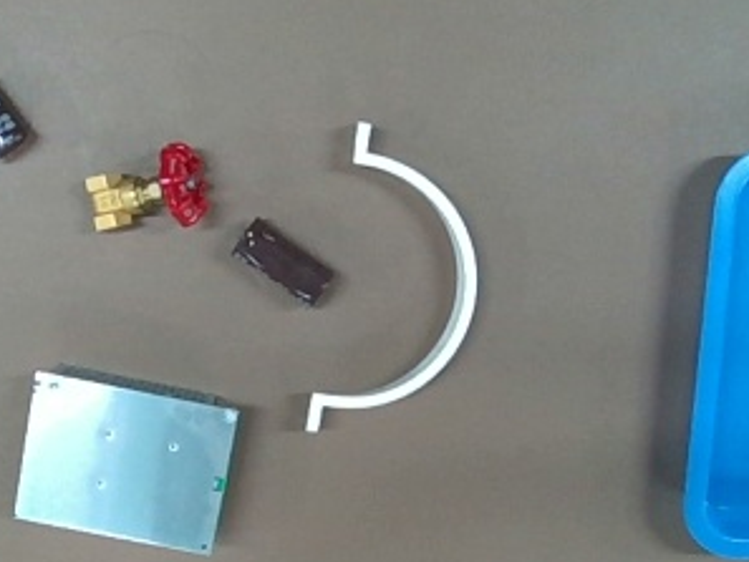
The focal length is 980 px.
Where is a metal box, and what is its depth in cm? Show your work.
Pixel: (124, 462)
Edge pixels: (27, 439), (225, 477)
Size in pixels = √((225 − 27)² + (477 − 439)²) = 202 px
Real size ≈ 12.8 cm
Depth = focal length × real size ÷ size in pixels = 980 × 12.8 ÷ 202 = 62.1 cm
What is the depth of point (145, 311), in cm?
64.3
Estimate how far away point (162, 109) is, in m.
0.623
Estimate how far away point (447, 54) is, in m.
0.614
